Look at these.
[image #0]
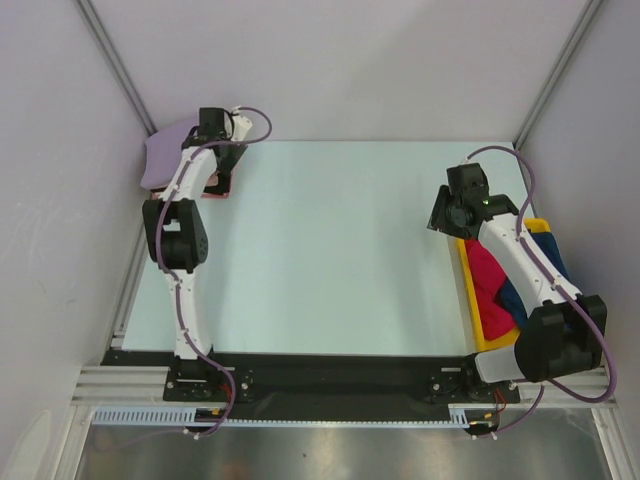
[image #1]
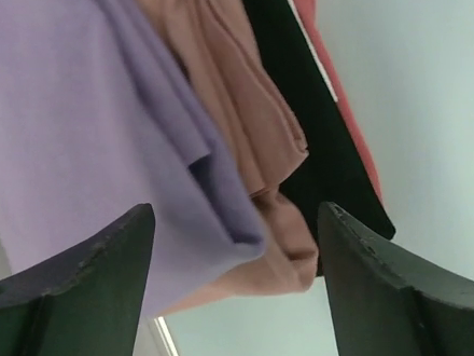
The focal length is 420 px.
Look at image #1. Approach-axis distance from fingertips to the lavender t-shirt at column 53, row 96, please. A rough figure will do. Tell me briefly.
Around 7 cm to go.

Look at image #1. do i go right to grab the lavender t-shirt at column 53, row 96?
no

